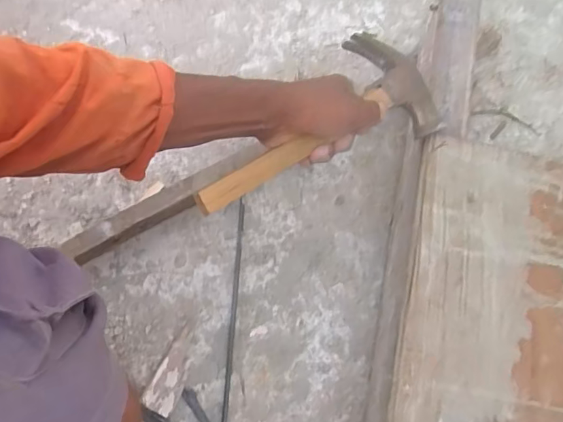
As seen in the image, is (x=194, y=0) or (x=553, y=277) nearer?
(x=553, y=277)

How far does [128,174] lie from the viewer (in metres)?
0.389

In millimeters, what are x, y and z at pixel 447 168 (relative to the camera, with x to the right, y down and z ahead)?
(166, -43, 498)

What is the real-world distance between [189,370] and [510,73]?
1.871 ft

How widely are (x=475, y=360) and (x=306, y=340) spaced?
17.8 centimetres

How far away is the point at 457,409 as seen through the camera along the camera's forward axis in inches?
17.65

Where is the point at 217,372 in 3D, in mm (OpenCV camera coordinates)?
(-74, 185, 538)

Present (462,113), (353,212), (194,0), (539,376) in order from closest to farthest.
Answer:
(539,376) < (462,113) < (353,212) < (194,0)

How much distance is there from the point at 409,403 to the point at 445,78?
34.6 centimetres

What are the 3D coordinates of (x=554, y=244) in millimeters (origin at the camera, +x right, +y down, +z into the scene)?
(276, 34, 509)

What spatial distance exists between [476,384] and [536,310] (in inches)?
3.94

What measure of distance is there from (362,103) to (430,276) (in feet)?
0.582

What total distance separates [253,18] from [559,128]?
1.425 feet

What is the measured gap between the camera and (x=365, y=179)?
61.6cm

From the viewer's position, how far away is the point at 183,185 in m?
0.551

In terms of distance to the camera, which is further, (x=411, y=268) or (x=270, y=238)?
(x=270, y=238)

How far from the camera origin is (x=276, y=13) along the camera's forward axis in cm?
68.3

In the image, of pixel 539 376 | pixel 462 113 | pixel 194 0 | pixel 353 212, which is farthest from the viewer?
pixel 194 0

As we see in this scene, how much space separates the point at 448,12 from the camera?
569 millimetres

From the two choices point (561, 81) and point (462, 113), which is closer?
point (462, 113)

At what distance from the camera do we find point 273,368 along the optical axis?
0.544 meters

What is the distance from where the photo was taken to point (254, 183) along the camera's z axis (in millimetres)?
433

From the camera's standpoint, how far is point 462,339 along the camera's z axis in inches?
18.21
